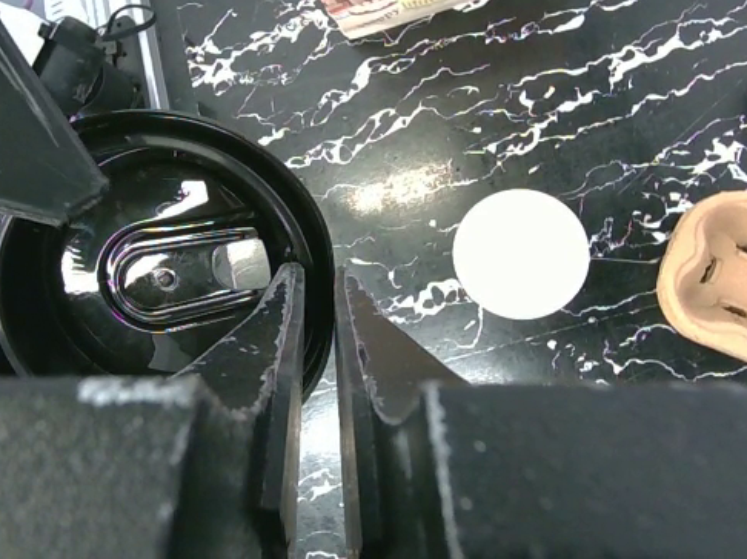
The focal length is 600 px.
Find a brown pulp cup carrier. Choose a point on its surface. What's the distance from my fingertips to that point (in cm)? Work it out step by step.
Where the fingertips would meet: pixel (320, 275), depth ≈ 14.9 cm
Brown pulp cup carrier: pixel (737, 271), depth ≈ 42.1 cm
Ahead = object depth - fingertip depth = 42.1 - 14.9 = 27.2 cm
Right of the fingertips ≈ 29.2 cm
Down from the fingertips ≈ 3.3 cm
Total distance = √(ahead² + right² + down²) = √(27.2² + 29.2² + 3.3²) = 40.0 cm
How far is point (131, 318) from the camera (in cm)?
15.5
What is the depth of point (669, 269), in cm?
39.9
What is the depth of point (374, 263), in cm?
53.5
